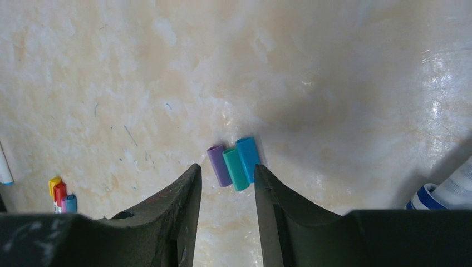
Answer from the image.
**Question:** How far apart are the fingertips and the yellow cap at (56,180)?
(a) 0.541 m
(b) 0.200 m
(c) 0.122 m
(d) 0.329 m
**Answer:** (d)

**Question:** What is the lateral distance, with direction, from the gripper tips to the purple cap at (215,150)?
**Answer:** Left 0.011 m.

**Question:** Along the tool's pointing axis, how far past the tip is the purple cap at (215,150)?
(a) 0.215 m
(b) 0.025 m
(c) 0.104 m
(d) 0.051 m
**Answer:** (b)

